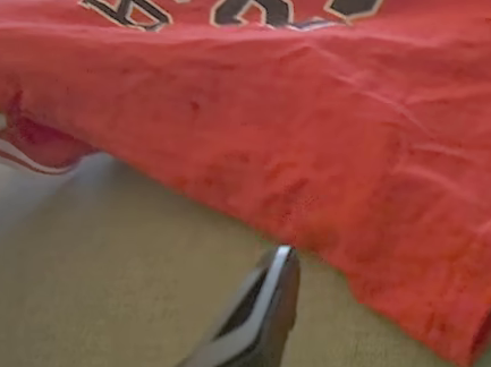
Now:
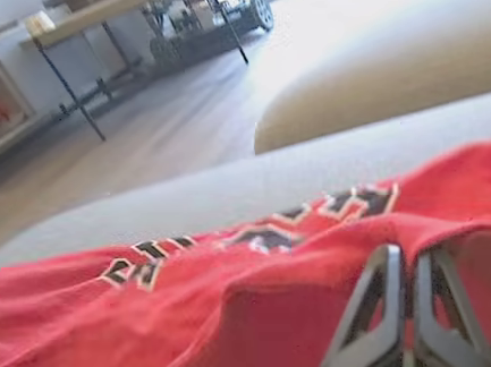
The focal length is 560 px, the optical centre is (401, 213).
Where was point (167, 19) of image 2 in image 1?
out of view
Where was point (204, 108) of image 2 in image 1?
hidden
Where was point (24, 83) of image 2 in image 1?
out of view
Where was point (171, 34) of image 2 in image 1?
out of view
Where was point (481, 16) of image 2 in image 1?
out of view
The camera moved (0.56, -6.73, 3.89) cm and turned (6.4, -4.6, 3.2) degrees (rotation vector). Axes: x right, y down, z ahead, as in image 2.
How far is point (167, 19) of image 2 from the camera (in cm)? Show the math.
Same point in image 1: out of view, so can't triangulate
Depth ≈ 307.6 cm
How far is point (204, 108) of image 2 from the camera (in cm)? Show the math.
Same point in image 1: hidden, so can't triangulate
Depth ≈ 222.8 cm
